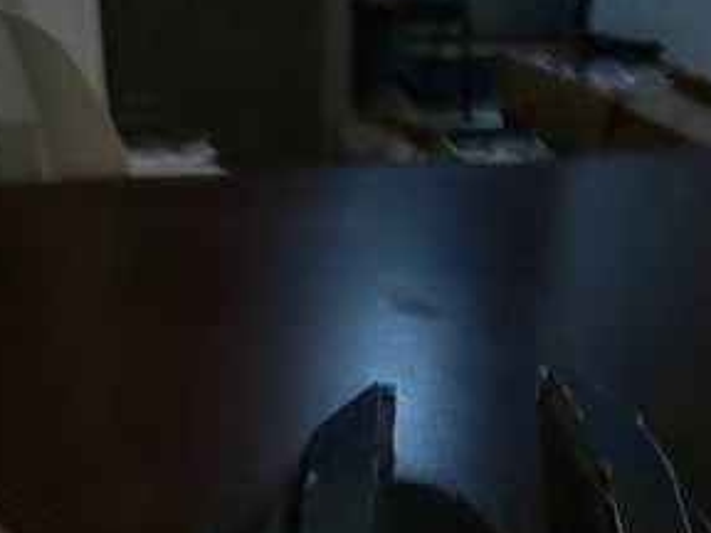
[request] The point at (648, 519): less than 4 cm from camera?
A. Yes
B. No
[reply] B.
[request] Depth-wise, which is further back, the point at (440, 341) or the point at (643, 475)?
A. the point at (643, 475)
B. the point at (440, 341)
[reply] B.
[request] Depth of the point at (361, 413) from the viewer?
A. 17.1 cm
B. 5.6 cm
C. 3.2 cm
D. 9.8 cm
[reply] D.
